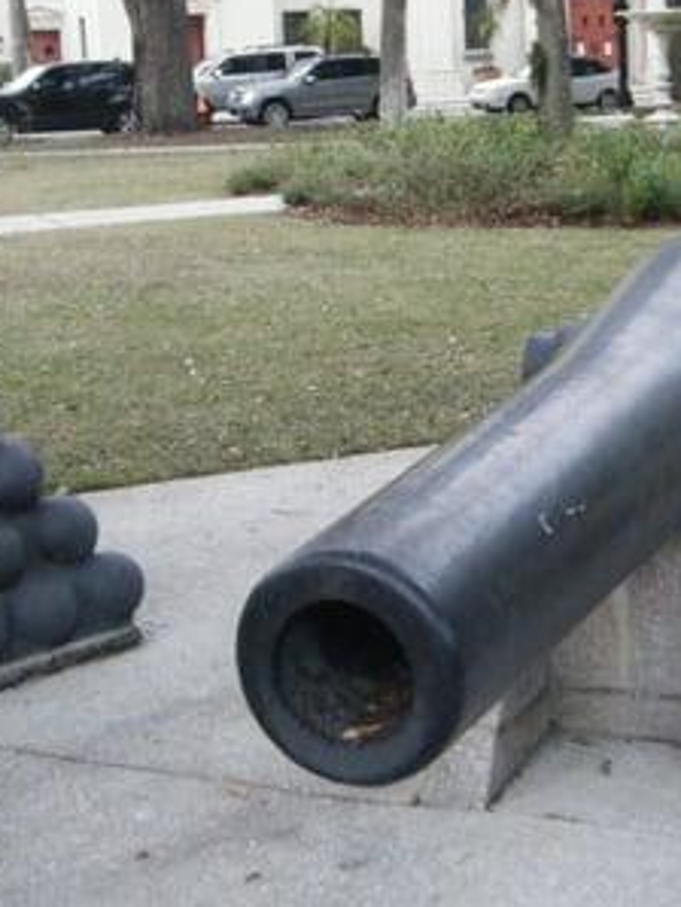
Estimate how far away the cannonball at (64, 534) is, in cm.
464.5
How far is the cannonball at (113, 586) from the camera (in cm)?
476.6
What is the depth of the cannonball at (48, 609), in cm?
462.5
